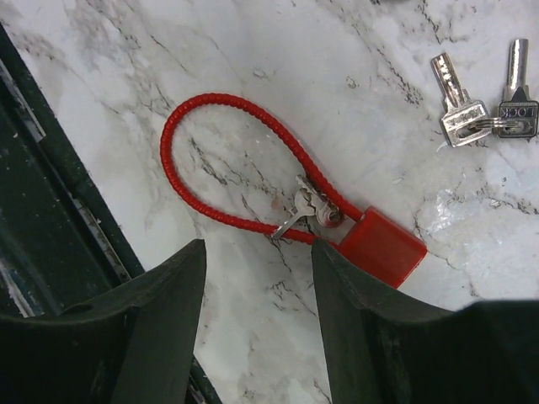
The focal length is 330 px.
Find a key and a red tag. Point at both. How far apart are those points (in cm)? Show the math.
Key: pixel (465, 111), depth ≈ 14.4 cm
Red tag: pixel (382, 248), depth ≈ 14.6 cm
Difference across the image ≈ 7.0 cm
Depth difference = 14.6 - 14.4 = 0.2 cm
Distance = sqrt(difference across the image^2 + depth difference^2) = sqrt(7.0^2 + 0.2^2) = 7.0 cm
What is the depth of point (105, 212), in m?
0.197
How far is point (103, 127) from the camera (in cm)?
18.3
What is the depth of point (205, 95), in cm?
16.5
